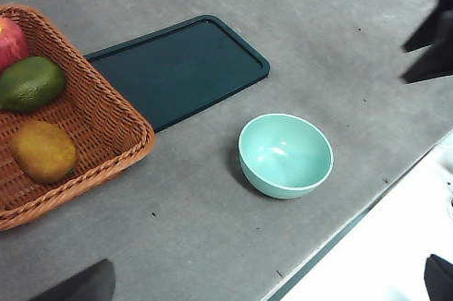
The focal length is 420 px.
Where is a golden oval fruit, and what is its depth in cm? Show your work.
Pixel: (43, 151)
Opposite edges: (21, 126), (66, 175)
Size in the image = sqrt((66 - 21)**2 + (175 - 126)**2) = 67 px
True size ~ 6.8 cm
Distance = focal length * true size / size in the image = 420 * 6.8 / 67 = 42.6 cm
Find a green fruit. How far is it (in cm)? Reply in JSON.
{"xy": [29, 83], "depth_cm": 47.7}
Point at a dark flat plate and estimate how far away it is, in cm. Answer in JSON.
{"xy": [177, 66], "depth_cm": 62.6}
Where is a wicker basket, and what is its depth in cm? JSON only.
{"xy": [108, 122], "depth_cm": 49.4}
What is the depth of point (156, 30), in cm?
66.3
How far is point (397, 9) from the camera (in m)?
0.889
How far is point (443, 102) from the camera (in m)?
0.736
